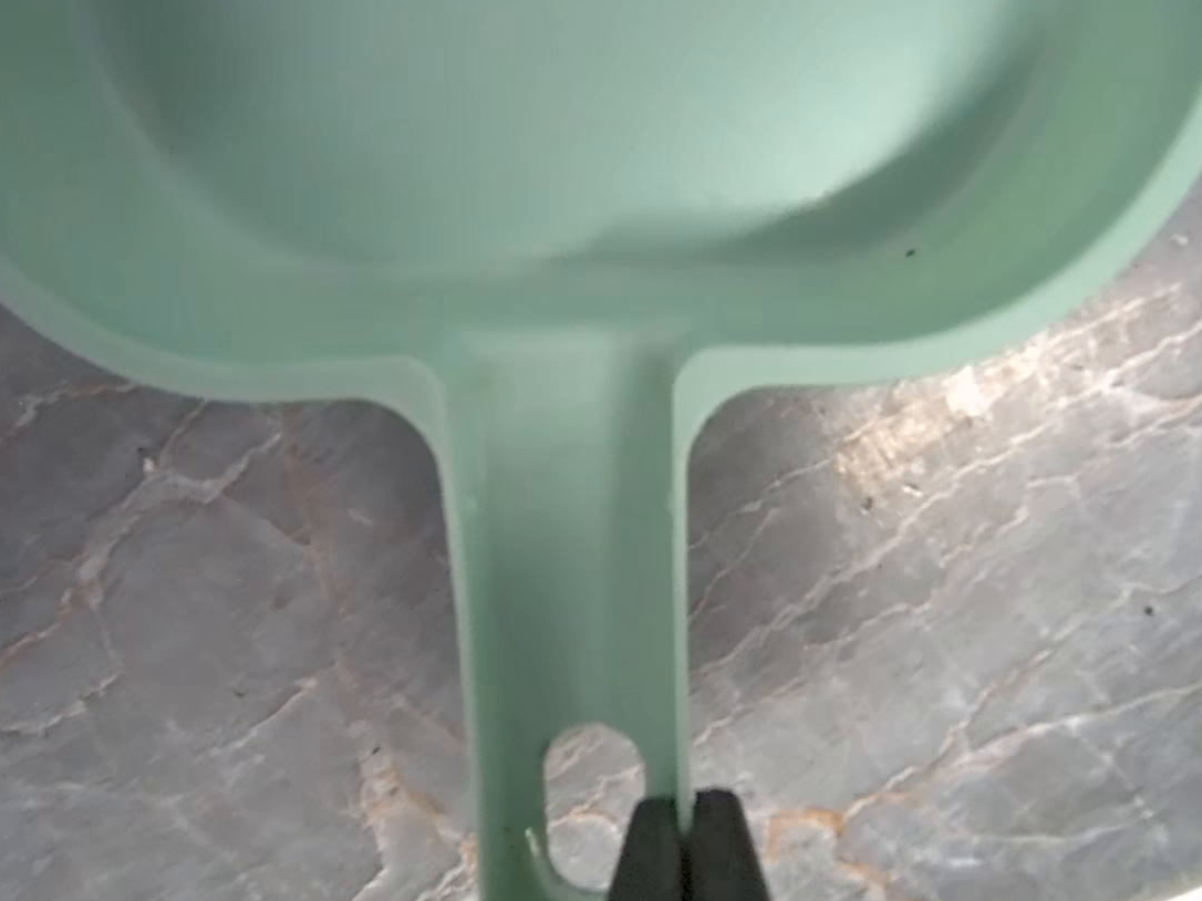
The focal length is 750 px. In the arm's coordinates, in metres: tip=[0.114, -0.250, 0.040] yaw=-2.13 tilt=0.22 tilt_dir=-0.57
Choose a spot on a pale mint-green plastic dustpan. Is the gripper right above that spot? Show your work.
Pale mint-green plastic dustpan: at (541, 103)
Where the gripper would land: (662, 814)
Offset right in the picture ≈ -0.016 m
Offset up in the picture ≈ 0.086 m
Picture right, in the arm's axes = (cos(yaw), sin(yaw)) = (cos(-2.13), sin(-2.13)) = (-0.531, -0.848)
Picture up, in the arm's axes = (-sin(yaw), cos(yaw)) = (0.848, -0.531)
Move = offset right × picture right + offset up × picture up = -0.016 × (-0.531, -0.848) + 0.086 × (0.848, -0.531) = (0.081, -0.032) m
Target = tip + move = (0.114, -0.250) + (0.081, -0.032) = (0.195, -0.282) m
Length of the move = √(0.081² + (-0.032)²) = 0.087 m
Lined up (within 0.02 m)? 0.087 ≥ 0.02, so no
